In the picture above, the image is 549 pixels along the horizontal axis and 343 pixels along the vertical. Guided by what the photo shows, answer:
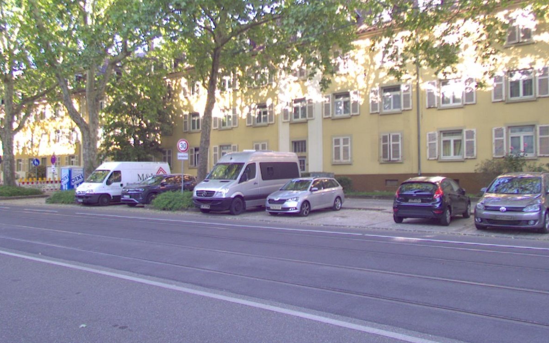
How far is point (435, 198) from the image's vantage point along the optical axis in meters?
14.1

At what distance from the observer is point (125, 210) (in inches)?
870

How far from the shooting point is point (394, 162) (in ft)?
93.4

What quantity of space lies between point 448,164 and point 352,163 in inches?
233

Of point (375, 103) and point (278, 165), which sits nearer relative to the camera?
point (278, 165)

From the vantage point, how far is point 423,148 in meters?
27.5

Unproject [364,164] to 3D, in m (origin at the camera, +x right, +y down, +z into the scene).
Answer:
(5.68, -0.43, 29.61)

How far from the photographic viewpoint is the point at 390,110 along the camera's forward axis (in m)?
28.8

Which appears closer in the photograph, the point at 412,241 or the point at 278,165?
the point at 412,241

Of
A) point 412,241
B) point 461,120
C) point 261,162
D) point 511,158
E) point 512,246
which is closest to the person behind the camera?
point 512,246

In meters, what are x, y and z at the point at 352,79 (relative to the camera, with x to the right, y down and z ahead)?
(5.03, -5.80, 30.11)

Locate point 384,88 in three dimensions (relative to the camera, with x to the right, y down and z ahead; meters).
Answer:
(6.84, -5.04, 28.95)

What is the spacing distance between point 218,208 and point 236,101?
1903cm

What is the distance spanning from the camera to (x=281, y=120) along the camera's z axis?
3311 centimetres

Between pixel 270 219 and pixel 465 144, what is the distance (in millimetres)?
14323

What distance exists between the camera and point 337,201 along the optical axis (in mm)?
19643

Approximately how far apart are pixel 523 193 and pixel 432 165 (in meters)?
14.6

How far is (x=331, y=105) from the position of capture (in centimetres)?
3097

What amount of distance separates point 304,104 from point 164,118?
1193 cm

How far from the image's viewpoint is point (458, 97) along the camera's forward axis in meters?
26.9

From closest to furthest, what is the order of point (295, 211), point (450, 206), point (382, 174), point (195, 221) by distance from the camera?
point (450, 206)
point (195, 221)
point (295, 211)
point (382, 174)

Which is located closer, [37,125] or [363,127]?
[363,127]

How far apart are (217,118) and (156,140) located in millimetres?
7658
